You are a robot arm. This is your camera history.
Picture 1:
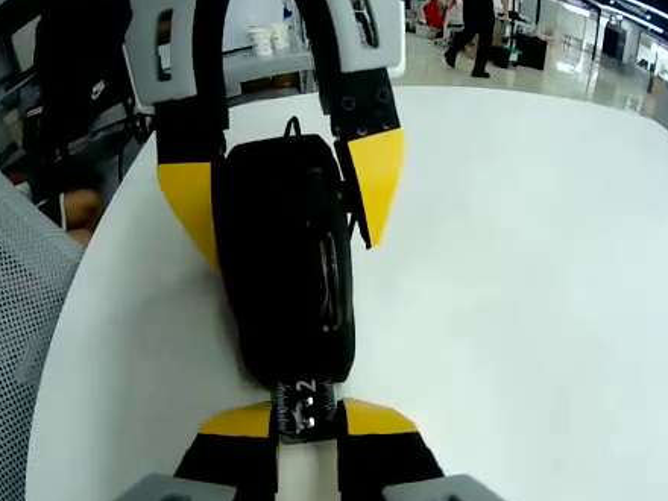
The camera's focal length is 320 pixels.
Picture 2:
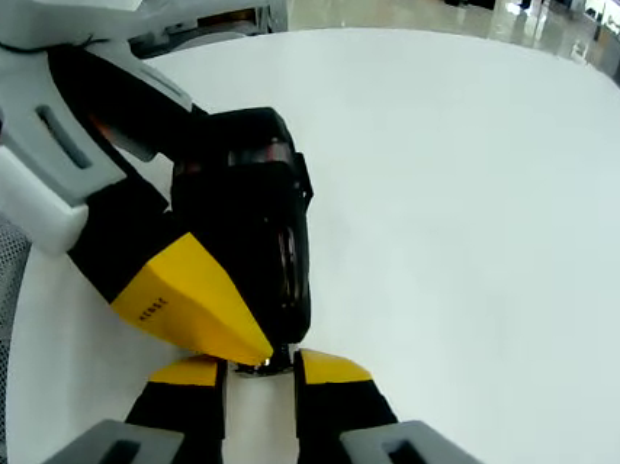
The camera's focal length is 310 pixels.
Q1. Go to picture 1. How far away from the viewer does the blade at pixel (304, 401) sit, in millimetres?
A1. 110 millimetres

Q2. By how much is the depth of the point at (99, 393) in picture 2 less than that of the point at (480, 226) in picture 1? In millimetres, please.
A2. 85 millimetres

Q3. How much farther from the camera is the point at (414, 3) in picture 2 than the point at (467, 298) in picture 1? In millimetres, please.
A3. 2491 millimetres

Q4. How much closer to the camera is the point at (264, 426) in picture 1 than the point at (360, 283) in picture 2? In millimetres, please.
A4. 76 millimetres

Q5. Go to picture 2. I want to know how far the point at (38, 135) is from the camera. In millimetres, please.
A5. 53 millimetres

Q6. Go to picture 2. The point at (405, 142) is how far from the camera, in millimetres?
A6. 225 millimetres

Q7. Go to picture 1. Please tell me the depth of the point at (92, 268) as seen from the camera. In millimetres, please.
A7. 192 millimetres

